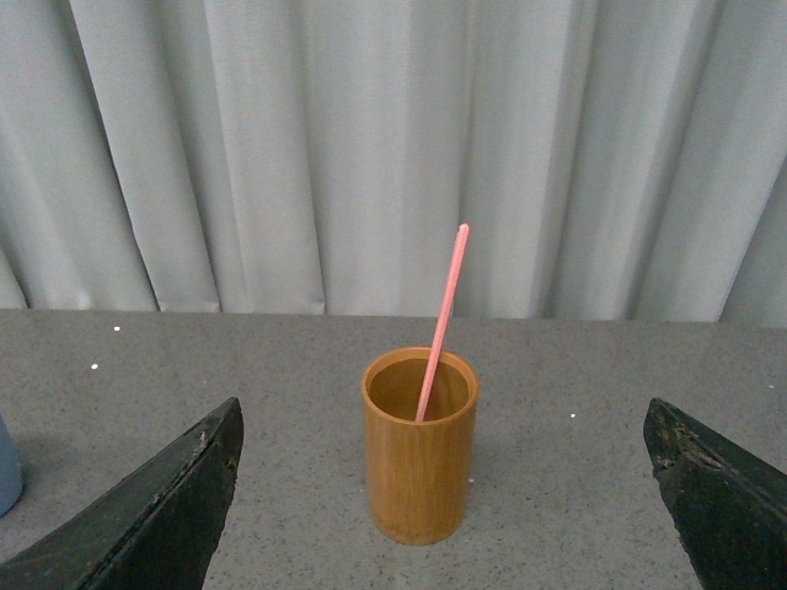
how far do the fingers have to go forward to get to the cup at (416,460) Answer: 15.2 centimeters
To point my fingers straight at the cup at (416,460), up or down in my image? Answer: down
